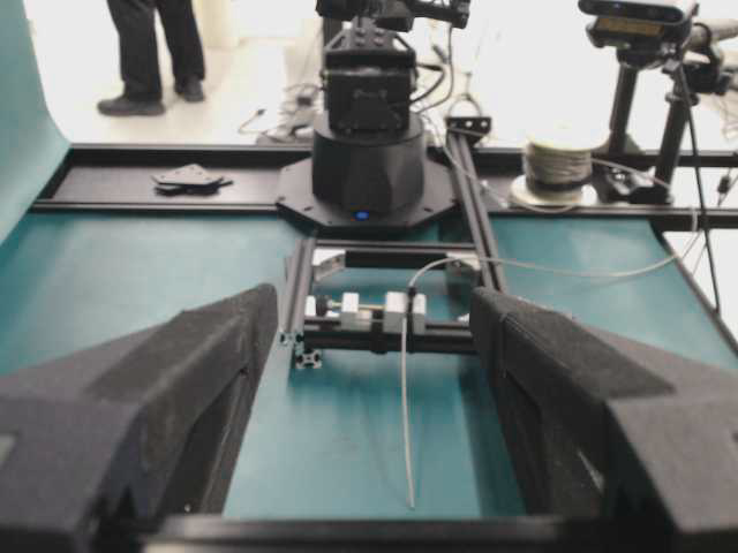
1. closer one? the pale floor at (243, 81) / the surface at (143, 407)
surface at (143, 407)
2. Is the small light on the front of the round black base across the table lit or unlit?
Lit
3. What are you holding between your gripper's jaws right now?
Nothing
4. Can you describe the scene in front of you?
I see a teal work surface with a dark metal frame on it and a thin pale cable hanging from a small clamp on that frame. Behind it is a black machine on a round base, with a spool of pale cable to its right. Someone in dark trousers is standing on the pale floor in the background.
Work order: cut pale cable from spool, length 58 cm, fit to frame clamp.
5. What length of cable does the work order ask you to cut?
58 cm
